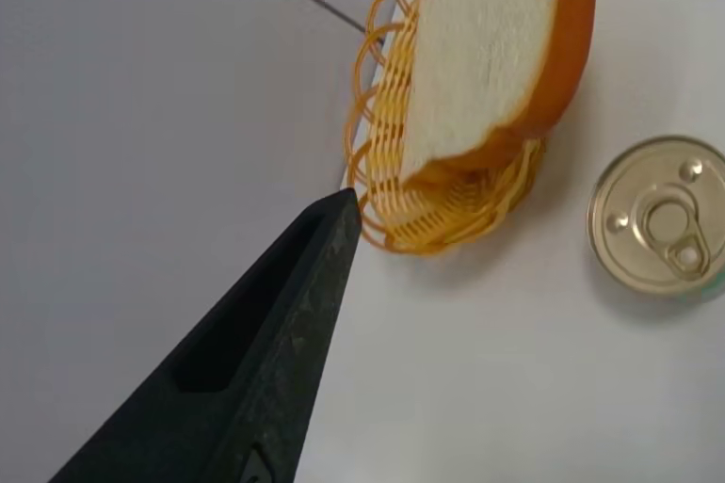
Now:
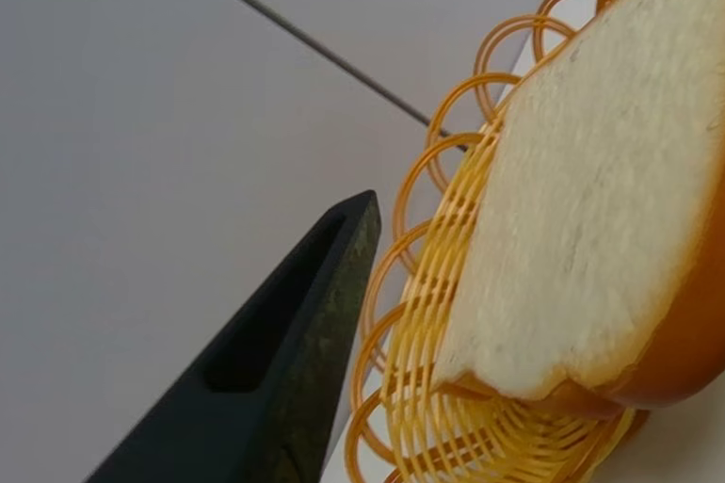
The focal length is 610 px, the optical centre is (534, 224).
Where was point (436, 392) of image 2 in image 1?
[402, 192]
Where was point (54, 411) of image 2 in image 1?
[130, 242]
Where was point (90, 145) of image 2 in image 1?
[121, 48]
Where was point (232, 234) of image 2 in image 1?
[224, 110]
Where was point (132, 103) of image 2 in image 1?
[143, 14]
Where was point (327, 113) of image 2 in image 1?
[275, 14]
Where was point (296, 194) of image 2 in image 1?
[263, 77]
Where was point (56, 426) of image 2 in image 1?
[134, 253]
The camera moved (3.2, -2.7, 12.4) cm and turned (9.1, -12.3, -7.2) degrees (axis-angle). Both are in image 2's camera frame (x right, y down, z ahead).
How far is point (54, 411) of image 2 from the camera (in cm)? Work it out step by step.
Match in image 1: (130, 242)
Lens distortion: too large to triangulate
Depth by eye ≈ 21.1 cm
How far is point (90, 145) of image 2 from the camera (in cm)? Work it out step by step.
Match in image 1: (121, 48)
Lens distortion: small
Corrected for the turn = (121, 48) rotated by (-9.1, 12.3, 7.2) degrees = (316, 126)
Parallax in x = 316 - 90 = 226 px
Pixels from centre = 316 - 534 = -218 px
Depth = (focal length * move right - pixels from centre * move ahead) / parallax = (610 * 3.2 - (-218) * 12.4) / 226 = (1952 - (-2703.2)) / 226 = 4655.2 / 226 = 20.6 cm
